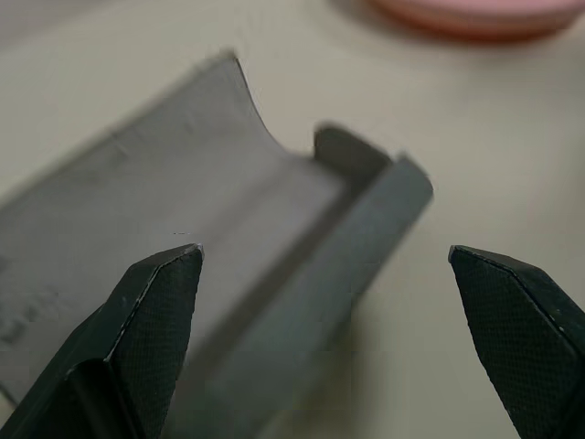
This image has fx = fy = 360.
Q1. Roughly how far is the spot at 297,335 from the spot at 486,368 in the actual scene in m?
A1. 0.05 m

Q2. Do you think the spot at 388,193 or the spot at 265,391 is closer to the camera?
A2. the spot at 265,391

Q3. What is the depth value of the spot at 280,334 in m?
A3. 0.11 m

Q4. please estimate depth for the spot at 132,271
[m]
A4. 0.07 m

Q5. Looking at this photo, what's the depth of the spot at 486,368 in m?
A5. 0.08 m

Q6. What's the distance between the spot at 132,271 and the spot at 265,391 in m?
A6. 0.05 m

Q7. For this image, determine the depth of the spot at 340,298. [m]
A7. 0.12 m

